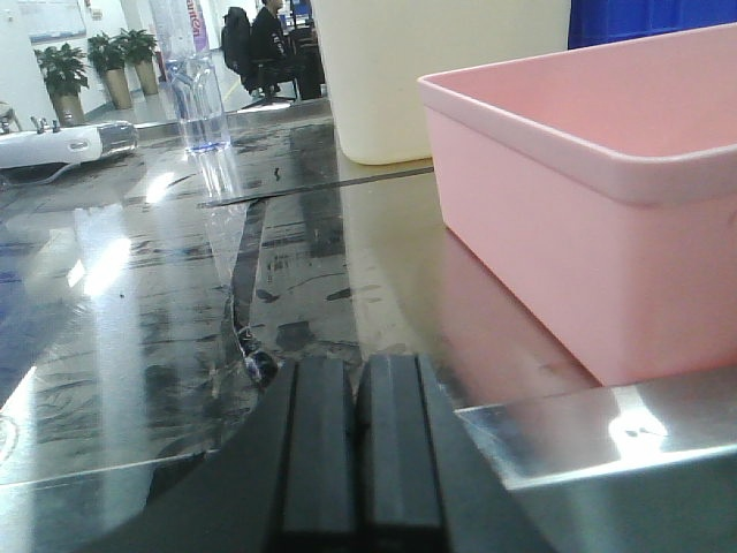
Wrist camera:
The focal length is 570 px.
For point [37, 371] versus point [118, 260], closer to the camera is point [37, 371].
Judging by eye, point [51, 536] is 188 millimeters from the camera.
The direct distance between point [569, 302] and point [190, 372] works out to 179 millimeters.
Relative to the camera, point [545, 486] sits at a depth of 179 millimeters.
The camera is separated from point [618, 260] by 196 millimeters.
The depth at point [569, 302] is 241 millimeters.
Along the camera's viewing axis, point [190, 372] is 278 millimeters out.
